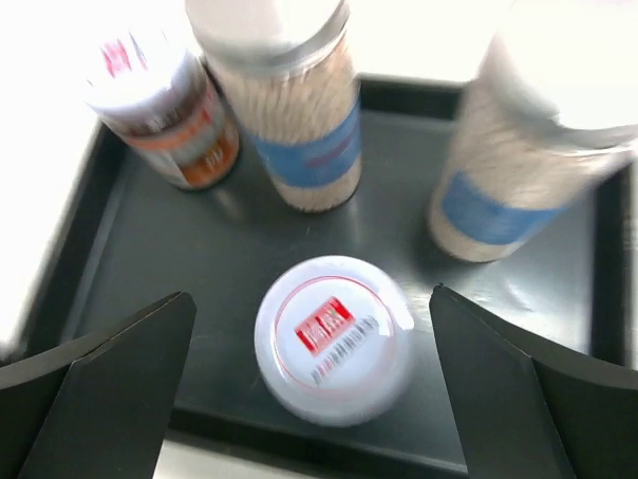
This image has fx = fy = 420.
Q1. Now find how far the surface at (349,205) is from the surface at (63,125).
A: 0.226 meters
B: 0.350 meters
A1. A

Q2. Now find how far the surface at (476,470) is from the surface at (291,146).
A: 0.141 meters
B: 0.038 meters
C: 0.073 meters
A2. A

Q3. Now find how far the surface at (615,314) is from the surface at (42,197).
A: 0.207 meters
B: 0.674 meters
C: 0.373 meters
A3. C

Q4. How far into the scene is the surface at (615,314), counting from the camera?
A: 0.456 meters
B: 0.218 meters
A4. B

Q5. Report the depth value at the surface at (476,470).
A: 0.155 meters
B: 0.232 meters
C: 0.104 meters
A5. C

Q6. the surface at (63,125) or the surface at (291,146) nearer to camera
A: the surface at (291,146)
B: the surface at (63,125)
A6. A

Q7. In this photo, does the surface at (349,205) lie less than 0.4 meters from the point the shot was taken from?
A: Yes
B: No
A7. A

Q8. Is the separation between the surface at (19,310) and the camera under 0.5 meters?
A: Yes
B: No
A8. A

